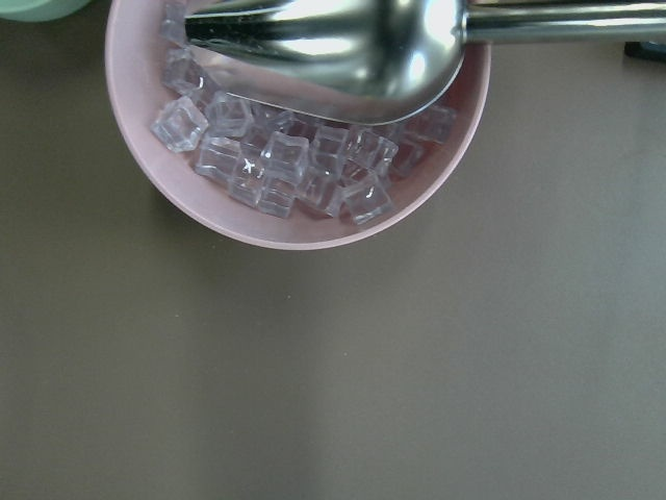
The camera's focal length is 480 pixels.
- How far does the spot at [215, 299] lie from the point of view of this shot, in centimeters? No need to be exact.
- 35 centimeters.
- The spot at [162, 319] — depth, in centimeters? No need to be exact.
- 35 centimeters.
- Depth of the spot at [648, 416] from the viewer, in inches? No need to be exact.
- 13 inches.
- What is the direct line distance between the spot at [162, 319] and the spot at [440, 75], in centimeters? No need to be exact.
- 25 centimeters.
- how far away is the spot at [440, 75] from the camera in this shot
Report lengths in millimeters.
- 246 millimeters.
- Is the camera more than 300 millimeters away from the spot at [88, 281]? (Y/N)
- Y.
